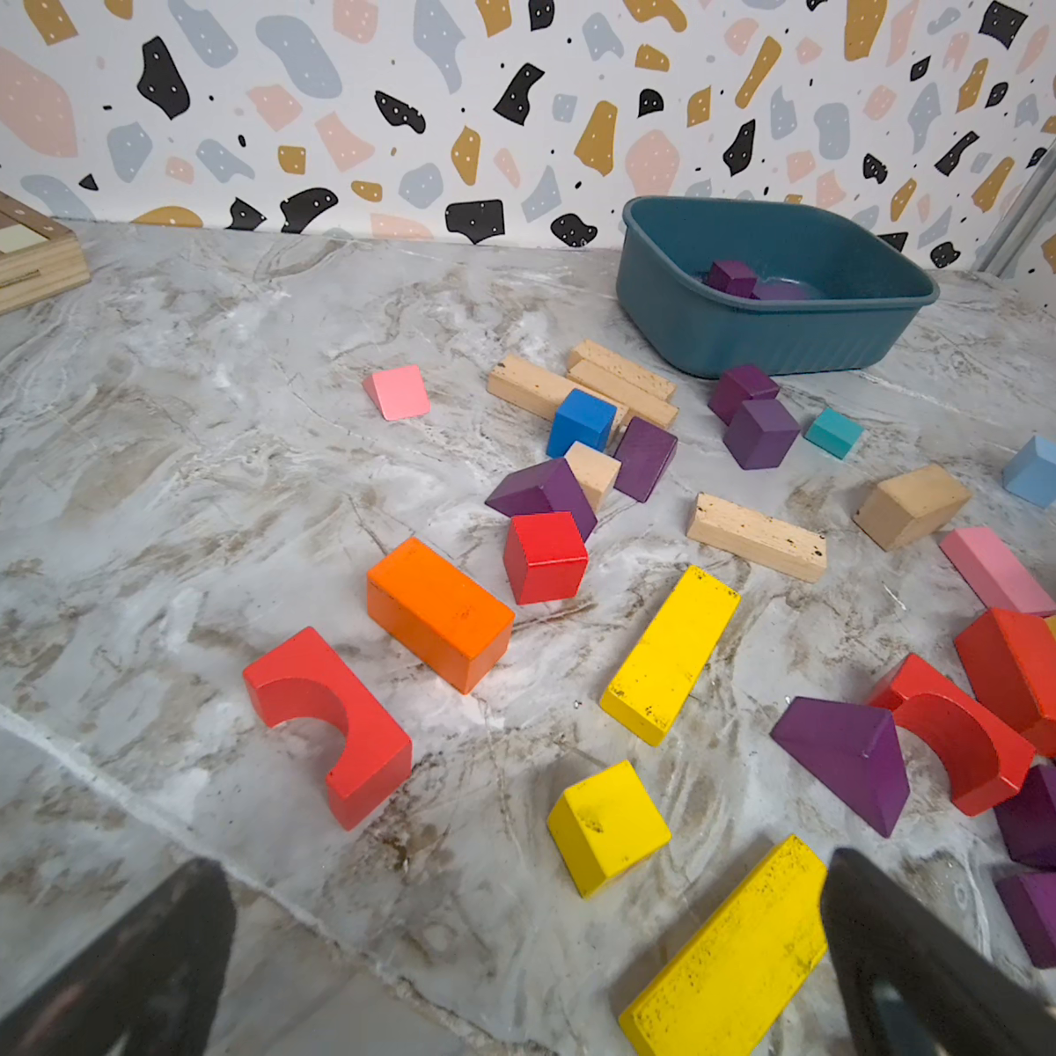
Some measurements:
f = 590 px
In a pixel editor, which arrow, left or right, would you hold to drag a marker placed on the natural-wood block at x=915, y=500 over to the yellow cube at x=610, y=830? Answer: left
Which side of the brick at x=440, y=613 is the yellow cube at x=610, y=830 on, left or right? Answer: right
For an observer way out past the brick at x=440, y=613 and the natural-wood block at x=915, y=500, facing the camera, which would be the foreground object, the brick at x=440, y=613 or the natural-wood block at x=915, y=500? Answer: the natural-wood block
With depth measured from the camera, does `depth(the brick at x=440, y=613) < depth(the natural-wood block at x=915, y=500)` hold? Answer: yes
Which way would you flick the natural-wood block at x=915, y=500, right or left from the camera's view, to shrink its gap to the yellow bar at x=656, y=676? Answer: left
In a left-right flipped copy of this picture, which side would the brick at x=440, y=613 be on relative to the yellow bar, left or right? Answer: right
